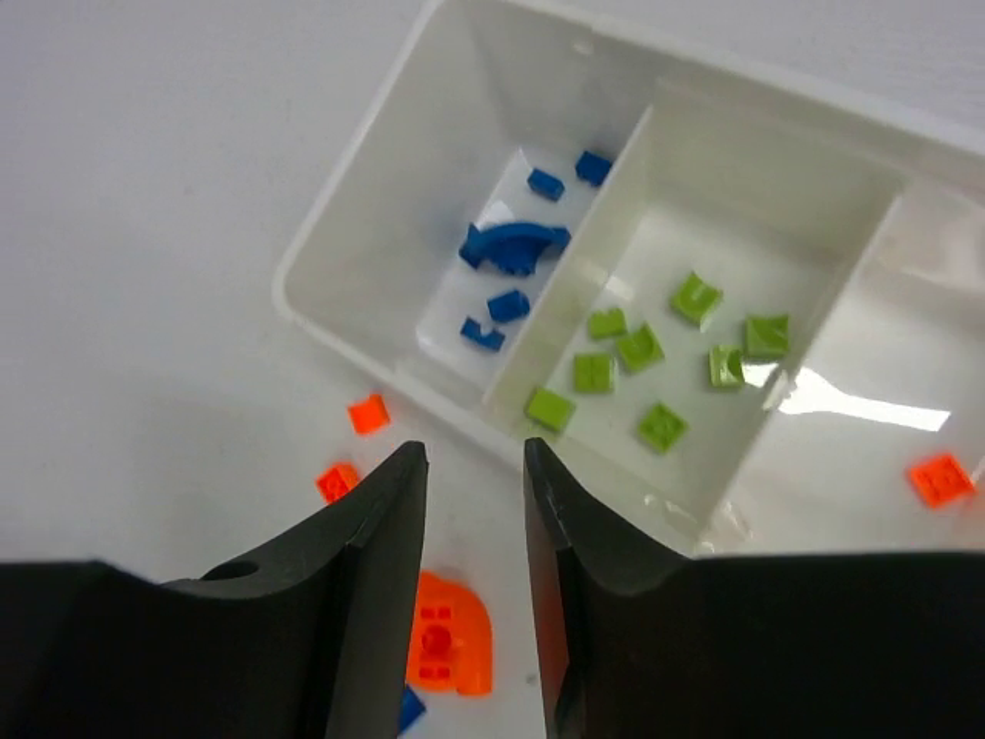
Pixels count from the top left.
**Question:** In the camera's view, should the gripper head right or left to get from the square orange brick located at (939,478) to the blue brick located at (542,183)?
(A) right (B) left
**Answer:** (B)

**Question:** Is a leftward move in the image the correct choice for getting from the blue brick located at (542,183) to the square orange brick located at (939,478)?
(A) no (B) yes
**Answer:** (A)

